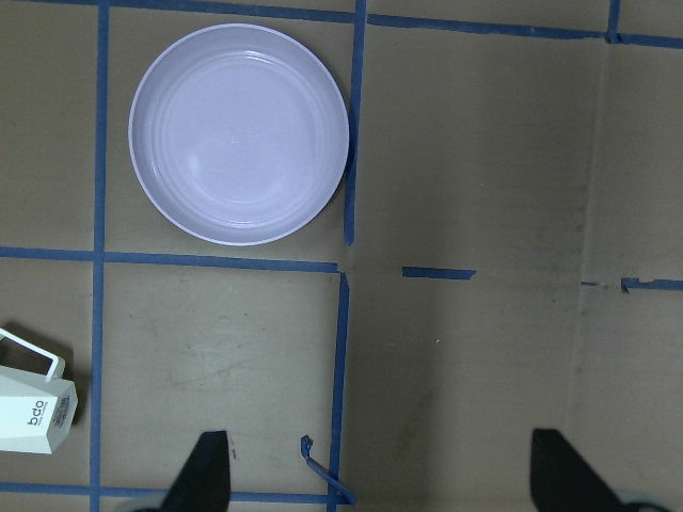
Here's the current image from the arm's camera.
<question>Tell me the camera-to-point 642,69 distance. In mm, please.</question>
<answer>465 mm</answer>
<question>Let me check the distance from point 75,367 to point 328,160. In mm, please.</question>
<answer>311 mm</answer>
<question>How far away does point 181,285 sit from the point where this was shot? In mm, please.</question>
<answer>468 mm</answer>
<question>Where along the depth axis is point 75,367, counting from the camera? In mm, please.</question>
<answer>472 mm</answer>
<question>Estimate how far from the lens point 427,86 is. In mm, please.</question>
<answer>458 mm</answer>
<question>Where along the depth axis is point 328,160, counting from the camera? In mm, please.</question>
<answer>450 mm</answer>
